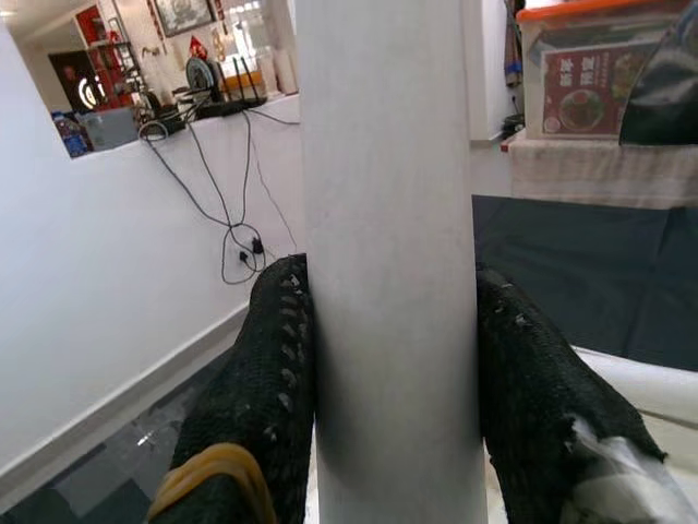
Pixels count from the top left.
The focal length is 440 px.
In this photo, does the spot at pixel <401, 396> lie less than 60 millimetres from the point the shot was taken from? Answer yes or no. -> No
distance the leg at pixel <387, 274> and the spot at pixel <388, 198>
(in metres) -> Approximately 0.013 metres
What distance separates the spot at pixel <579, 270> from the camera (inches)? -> Approximately 19.6 inches
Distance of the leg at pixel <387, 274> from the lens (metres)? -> Approximately 0.073 metres
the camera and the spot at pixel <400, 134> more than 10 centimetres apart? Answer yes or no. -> No
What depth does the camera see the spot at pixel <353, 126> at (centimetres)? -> Approximately 7.2 centimetres
